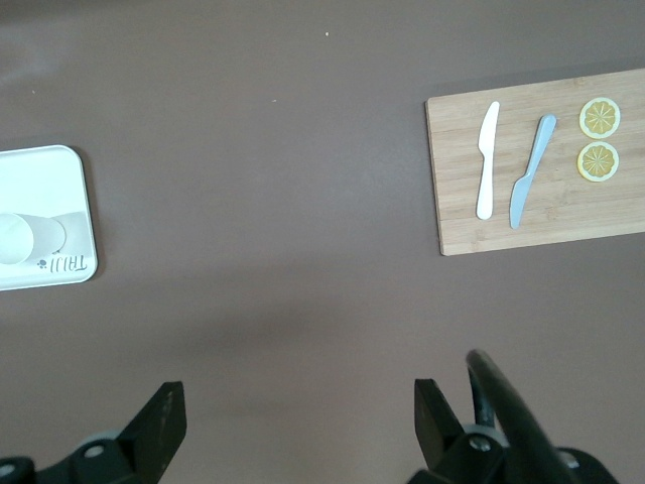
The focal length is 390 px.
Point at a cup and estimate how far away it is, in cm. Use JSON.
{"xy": [20, 239], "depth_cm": 57.1}
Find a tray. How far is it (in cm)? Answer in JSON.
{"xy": [60, 171], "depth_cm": 61.5}
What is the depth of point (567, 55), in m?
0.578
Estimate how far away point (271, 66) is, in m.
0.595
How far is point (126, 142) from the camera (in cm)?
61.3
